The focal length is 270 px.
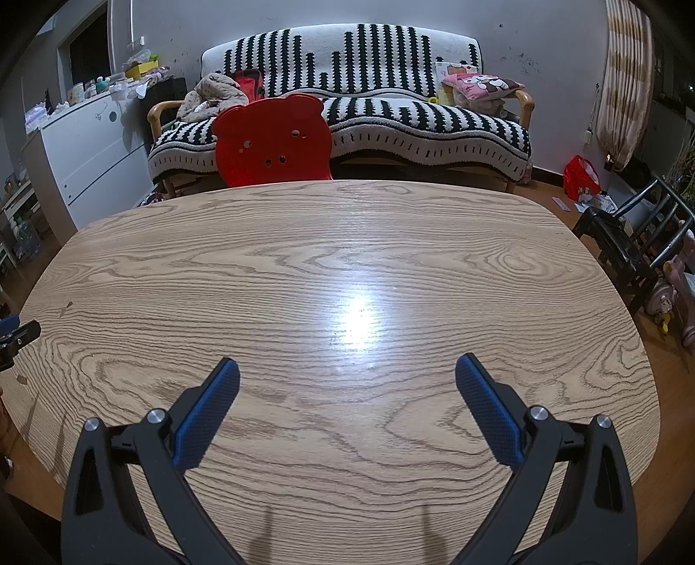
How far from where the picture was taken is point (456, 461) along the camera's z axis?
0.152m

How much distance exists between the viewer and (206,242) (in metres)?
0.331

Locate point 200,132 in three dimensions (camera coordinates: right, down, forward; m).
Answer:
(-0.604, -0.618, 0.831)

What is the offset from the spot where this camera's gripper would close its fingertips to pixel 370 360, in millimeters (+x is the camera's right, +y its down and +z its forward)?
(17, 26, 86)

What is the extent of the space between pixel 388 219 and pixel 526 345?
0.237 m

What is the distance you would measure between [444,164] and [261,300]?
0.891 m

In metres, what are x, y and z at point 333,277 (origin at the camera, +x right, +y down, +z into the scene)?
(-0.016, -0.007, 0.279)

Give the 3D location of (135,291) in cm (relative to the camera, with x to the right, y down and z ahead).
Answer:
(-28.4, 1.0, 27.0)

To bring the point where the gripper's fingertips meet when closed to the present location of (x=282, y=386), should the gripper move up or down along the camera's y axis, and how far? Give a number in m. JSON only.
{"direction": "down", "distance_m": 0.045}

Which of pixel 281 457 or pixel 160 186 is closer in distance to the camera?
pixel 281 457

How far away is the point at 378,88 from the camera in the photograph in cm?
107.6

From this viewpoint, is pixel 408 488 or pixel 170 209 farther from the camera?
pixel 170 209

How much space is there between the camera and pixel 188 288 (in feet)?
0.898

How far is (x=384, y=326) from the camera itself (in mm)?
237

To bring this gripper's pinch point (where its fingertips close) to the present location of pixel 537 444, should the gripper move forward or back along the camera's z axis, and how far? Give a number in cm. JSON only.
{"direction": "back", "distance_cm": 8.2}

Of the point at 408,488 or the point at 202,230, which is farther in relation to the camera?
the point at 202,230

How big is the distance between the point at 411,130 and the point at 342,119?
24.2cm

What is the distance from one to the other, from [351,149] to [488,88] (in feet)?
2.235

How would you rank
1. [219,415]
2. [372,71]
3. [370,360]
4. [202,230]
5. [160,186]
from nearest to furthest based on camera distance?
[219,415] < [370,360] < [202,230] < [372,71] < [160,186]

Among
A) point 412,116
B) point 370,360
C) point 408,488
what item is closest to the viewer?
point 408,488

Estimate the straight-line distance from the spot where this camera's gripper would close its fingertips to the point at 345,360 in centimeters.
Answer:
9.0

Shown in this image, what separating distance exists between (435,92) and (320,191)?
1177 millimetres

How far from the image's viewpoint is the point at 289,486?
0.144 m

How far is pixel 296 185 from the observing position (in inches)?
16.86

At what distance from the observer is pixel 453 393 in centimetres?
19.1

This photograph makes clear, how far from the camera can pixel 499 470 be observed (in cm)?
14.1

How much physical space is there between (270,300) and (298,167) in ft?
1.927
